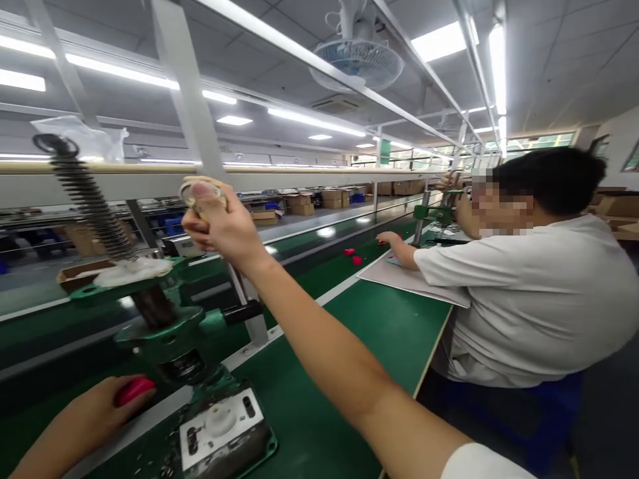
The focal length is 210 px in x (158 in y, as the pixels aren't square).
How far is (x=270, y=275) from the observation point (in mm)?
240

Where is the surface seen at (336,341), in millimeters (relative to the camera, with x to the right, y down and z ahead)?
(19, 157, 239)

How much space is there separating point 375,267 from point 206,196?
766mm

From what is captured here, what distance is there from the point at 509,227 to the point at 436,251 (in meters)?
0.194

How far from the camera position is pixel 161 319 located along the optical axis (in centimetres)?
19.0

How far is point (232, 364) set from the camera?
433 millimetres

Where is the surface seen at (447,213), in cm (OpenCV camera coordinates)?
(54.7, -14.8, 87.3)

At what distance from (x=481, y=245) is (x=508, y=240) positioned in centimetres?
5.9

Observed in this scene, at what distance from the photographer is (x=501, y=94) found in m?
1.104

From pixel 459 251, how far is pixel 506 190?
24.1 cm

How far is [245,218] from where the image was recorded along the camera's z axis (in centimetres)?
24.8

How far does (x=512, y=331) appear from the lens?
1.820 feet

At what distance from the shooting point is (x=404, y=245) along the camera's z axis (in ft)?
2.764

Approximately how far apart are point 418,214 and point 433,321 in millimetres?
634

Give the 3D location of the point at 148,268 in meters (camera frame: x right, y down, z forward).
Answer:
(-0.137, 0.030, 0.168)

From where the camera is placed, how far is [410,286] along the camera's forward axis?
2.283 ft

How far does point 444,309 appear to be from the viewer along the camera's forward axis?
1.926ft
